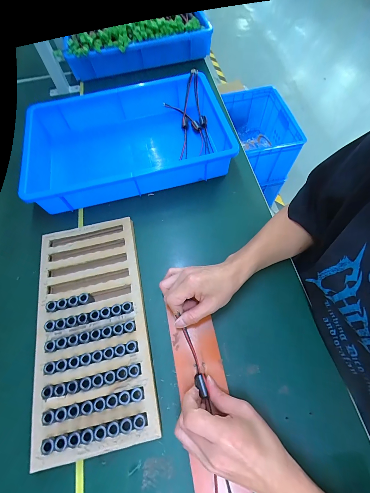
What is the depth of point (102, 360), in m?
0.374
